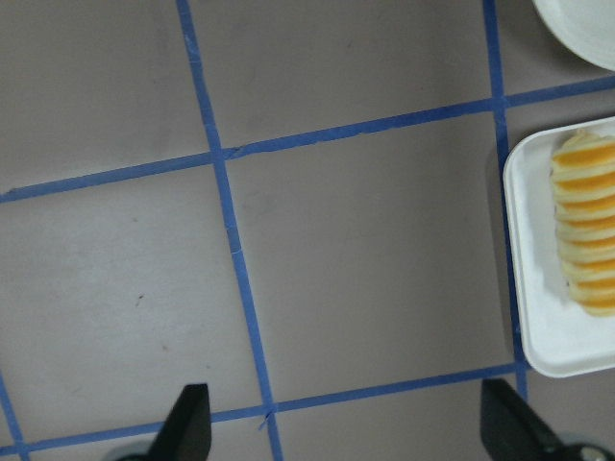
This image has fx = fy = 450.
To aim the arm at the bread seen at (583, 162), jog it 0.20 metres to the right and 0.09 metres up.
Projected onto the approach axis, the distance from the fingertips to the bread seen at (583, 162) comes to 0.19 metres.
